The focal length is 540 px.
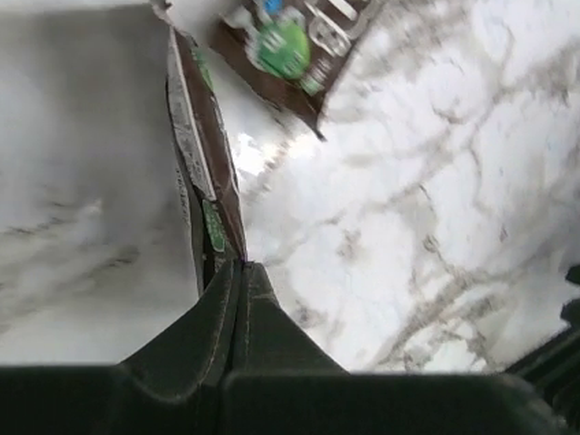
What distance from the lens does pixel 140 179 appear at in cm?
19.2

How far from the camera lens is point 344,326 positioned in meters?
0.277

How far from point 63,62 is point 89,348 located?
104 mm

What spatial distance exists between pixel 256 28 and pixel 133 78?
4.7 cm

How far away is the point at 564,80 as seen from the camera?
1.102 feet

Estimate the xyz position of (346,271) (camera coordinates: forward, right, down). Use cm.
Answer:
(26.8, 2.8, 2.7)

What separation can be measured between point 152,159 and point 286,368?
133mm

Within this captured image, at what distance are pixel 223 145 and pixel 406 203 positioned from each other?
0.160 meters

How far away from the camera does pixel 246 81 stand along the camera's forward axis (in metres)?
0.197

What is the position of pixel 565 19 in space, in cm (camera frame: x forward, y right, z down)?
(32.0, 16.3, -11.7)

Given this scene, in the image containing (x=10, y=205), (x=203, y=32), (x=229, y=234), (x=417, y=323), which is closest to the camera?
(x=229, y=234)

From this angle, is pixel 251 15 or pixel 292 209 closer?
pixel 251 15

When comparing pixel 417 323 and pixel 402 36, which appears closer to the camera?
pixel 402 36

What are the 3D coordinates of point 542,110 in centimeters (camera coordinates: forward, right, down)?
(33.0, 15.4, -6.6)

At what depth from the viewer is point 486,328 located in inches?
14.13

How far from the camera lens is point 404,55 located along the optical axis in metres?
0.252

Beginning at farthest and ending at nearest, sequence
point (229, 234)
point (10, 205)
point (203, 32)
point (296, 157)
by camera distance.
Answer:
point (296, 157)
point (203, 32)
point (10, 205)
point (229, 234)

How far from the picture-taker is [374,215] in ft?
0.880

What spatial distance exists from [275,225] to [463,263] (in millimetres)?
143

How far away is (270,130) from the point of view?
220 mm

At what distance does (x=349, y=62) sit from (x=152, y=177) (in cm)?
9.0

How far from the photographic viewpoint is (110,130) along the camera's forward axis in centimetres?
18.1

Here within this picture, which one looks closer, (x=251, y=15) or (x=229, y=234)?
(x=229, y=234)
